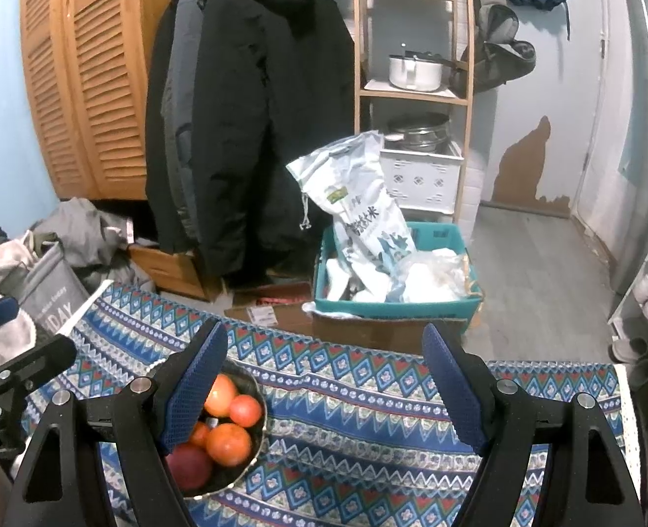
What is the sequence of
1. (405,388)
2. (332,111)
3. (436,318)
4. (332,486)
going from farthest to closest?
1. (332,111)
2. (436,318)
3. (405,388)
4. (332,486)

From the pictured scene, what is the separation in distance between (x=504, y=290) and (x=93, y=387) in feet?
4.368

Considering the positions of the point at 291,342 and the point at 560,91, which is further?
the point at 560,91

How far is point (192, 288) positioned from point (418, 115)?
968 mm

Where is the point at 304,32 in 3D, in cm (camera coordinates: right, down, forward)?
(-5.2, -60.2, 62.7)

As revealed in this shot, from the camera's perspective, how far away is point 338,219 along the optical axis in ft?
2.009

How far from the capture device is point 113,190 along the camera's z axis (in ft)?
2.728

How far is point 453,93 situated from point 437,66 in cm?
9.3

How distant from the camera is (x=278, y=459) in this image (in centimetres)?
33.8

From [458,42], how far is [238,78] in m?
0.711

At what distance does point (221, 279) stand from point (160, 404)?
3.525 ft

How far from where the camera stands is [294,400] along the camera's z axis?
0.414 meters

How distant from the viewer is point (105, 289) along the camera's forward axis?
59.5cm

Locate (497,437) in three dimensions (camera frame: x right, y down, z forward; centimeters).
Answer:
(4.3, 4.4, 5.8)

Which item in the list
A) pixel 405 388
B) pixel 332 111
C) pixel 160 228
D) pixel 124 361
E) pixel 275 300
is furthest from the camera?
pixel 275 300

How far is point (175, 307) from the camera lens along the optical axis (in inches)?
22.08

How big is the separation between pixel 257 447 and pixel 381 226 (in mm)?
531

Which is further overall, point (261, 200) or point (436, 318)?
point (261, 200)

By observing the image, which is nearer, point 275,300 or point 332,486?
point 332,486

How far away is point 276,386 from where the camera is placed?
451 mm

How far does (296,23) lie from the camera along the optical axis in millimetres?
591

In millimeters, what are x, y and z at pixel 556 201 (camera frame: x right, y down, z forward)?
(1403, -348, 1416)

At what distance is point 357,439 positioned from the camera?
37.3 centimetres
